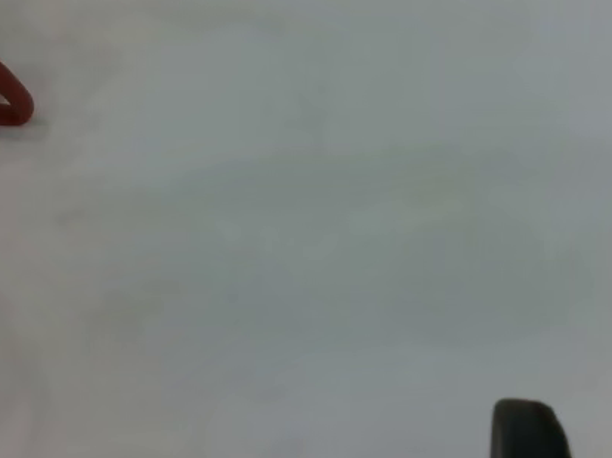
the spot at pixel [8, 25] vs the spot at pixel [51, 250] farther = the spot at pixel [8, 25]
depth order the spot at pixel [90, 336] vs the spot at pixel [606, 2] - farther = the spot at pixel [606, 2]
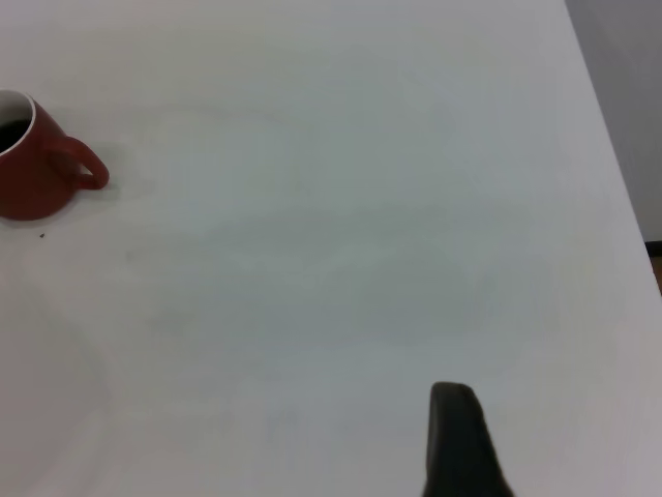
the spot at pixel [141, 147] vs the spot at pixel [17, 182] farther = the spot at pixel [141, 147]
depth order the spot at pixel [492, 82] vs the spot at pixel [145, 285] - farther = the spot at pixel [492, 82]
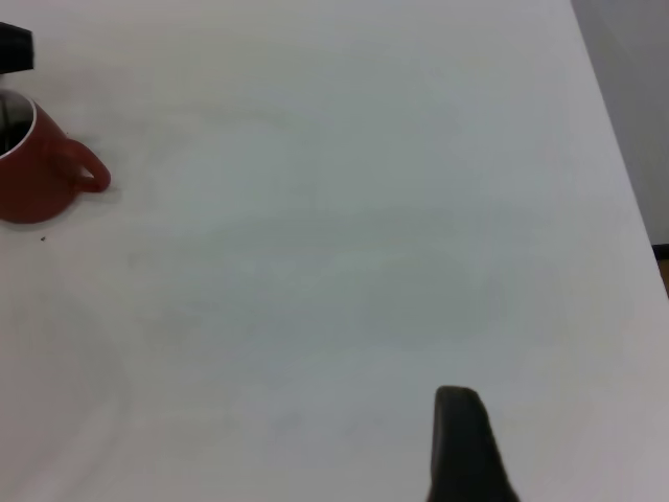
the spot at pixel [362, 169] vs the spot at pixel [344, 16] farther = the spot at pixel [344, 16]
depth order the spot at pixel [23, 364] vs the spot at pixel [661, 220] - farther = the spot at pixel [661, 220]
